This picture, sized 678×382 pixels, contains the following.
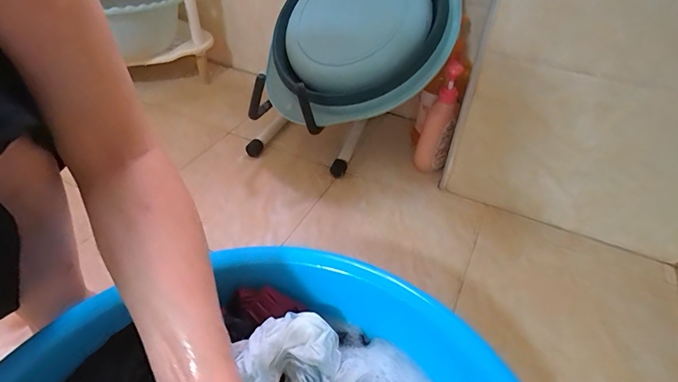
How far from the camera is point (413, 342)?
402mm

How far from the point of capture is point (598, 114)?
0.605 m

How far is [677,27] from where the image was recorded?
1.536 feet

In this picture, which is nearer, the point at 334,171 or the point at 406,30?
the point at 406,30

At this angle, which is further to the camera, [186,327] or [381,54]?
[381,54]

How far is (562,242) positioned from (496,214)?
119 mm

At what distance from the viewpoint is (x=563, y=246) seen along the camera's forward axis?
66.9cm

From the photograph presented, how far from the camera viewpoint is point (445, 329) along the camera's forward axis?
37.5cm

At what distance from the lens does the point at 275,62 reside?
75.7cm

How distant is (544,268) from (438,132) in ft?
1.010

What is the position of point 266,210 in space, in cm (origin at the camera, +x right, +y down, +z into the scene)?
(-13.7, 3.8, 72.3)

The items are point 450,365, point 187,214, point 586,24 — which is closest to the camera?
point 187,214

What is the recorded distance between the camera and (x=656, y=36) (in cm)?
52.2

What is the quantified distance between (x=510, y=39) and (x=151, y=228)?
0.580 meters

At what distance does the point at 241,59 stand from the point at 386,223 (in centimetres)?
67.8

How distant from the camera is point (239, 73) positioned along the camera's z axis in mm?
1116

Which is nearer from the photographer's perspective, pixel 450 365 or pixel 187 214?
pixel 187 214

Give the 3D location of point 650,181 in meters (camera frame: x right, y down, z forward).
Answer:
(0.477, -0.014, 0.587)

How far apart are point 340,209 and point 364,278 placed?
0.334 meters

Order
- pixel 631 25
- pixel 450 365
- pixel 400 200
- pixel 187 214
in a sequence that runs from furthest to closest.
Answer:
pixel 400 200 → pixel 631 25 → pixel 450 365 → pixel 187 214

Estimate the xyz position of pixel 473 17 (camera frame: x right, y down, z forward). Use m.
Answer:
(0.257, -0.332, 0.732)

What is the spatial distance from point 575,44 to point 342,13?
43.7 cm

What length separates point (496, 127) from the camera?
67.4cm
